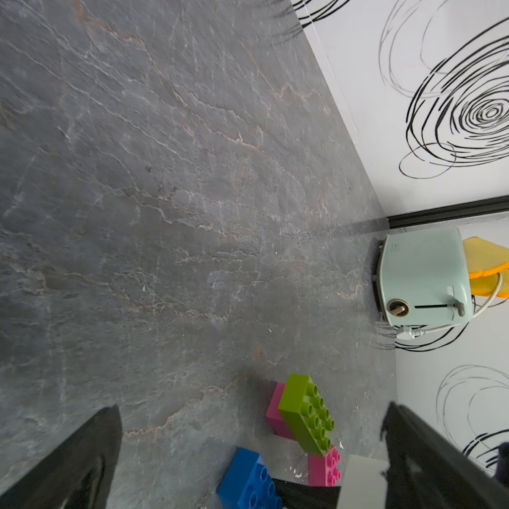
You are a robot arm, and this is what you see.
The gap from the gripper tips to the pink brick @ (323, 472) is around 25.3 centimetres.
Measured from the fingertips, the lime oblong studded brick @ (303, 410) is 14.3 centimetres away.
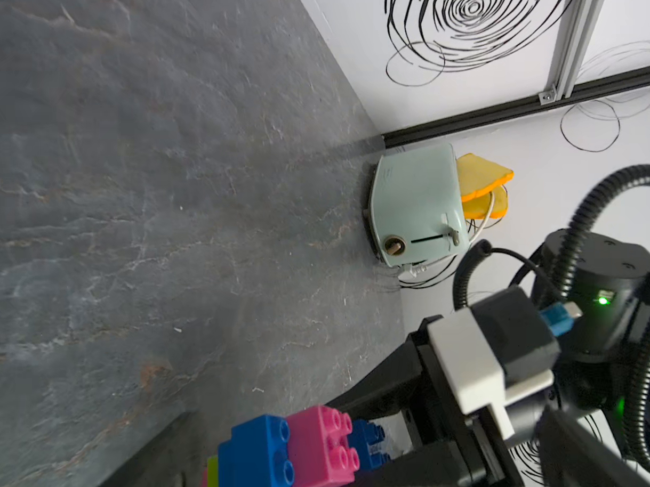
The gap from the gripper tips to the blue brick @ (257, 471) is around 9.4 centimetres.
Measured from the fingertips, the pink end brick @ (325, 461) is 8.6 centimetres away.
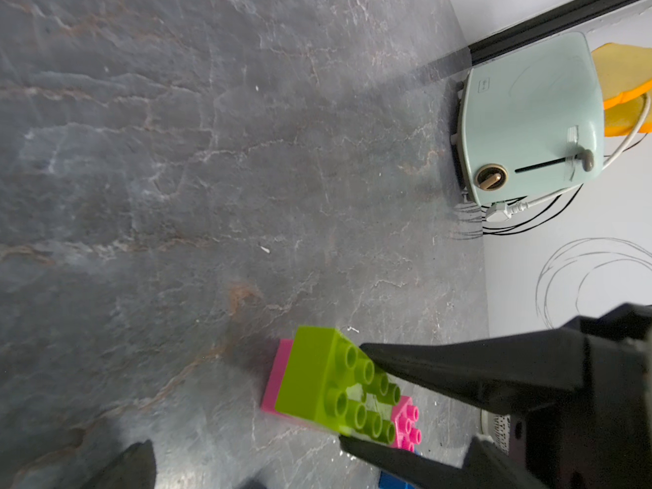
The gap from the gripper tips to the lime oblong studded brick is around 3.2 centimetres.
